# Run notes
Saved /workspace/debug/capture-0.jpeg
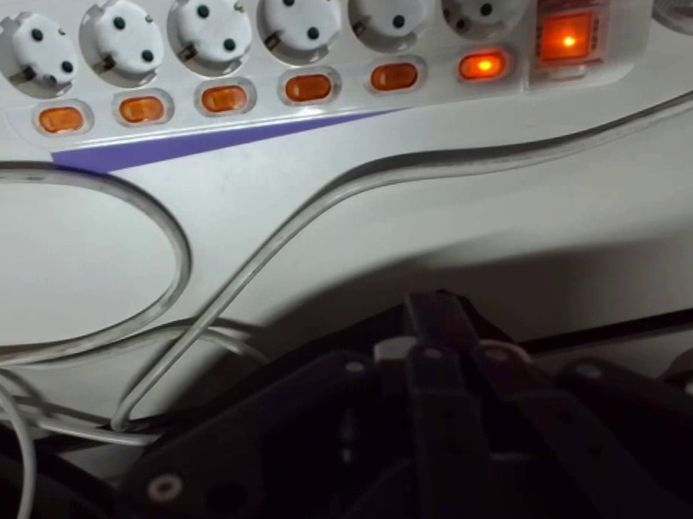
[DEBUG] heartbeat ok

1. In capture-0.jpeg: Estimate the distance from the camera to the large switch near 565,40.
It's 26.4 centimetres away.
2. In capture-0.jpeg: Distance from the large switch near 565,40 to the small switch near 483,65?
Around 3.8 centimetres, point to point.
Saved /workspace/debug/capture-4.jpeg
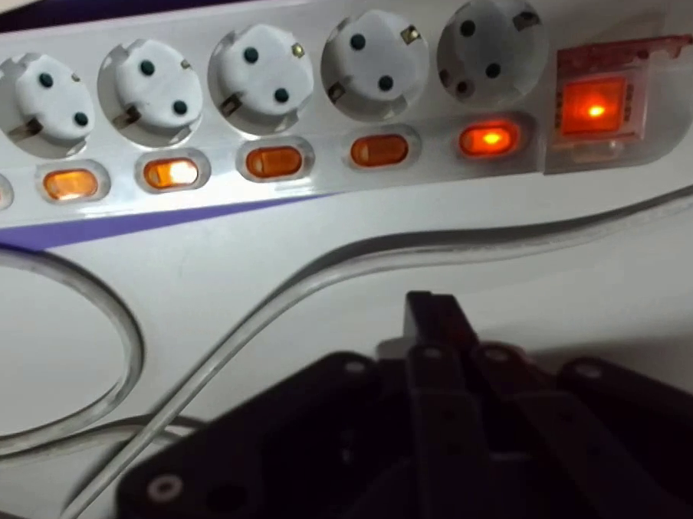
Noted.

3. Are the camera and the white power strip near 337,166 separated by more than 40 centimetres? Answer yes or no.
no
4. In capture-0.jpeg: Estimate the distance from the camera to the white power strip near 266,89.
26.9 centimetres, roughly.
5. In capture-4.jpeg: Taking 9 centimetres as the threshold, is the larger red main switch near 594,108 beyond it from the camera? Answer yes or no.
yes
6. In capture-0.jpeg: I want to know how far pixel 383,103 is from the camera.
Depth: 27.5 centimetres.
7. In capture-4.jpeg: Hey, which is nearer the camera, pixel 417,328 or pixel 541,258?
Pixel 417,328 is nearer.
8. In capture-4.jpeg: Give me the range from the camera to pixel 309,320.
Estimated at 28.6 centimetres.
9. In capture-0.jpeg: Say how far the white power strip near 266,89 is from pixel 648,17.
Looks like 17.8 centimetres.
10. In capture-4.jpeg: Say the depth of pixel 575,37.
20.0 centimetres, roughly.
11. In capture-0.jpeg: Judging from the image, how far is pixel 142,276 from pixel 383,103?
My estimate is 19.0 centimetres.
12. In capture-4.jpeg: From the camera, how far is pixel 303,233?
It's about 26.7 centimetres away.
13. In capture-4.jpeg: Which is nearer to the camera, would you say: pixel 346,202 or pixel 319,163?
Pixel 319,163 is closer to the camera.
